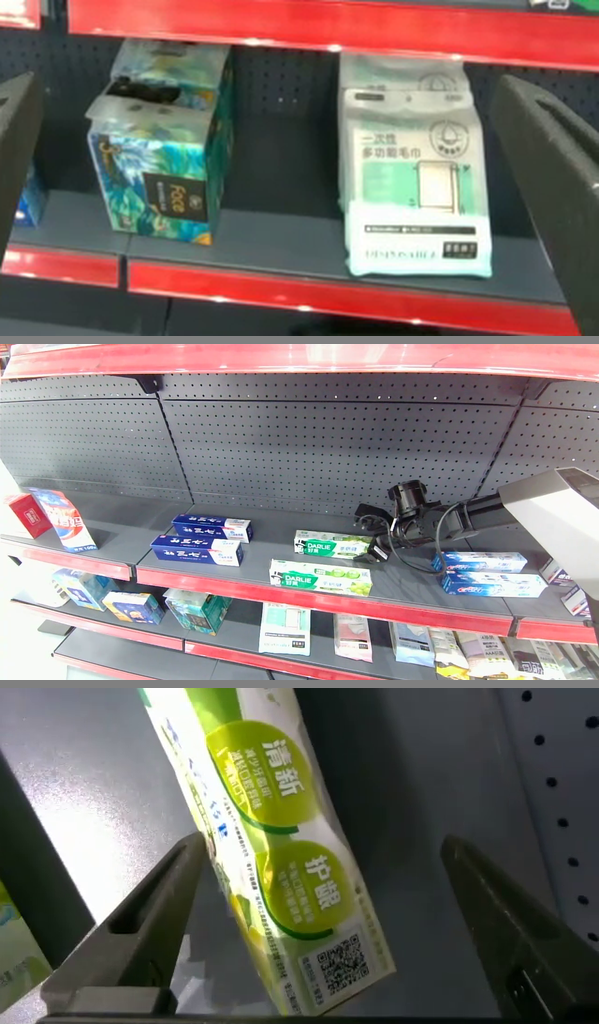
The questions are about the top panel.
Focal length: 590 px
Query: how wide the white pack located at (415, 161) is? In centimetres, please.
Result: about 17.1 centimetres
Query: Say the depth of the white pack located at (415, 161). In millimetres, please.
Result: about 733 millimetres
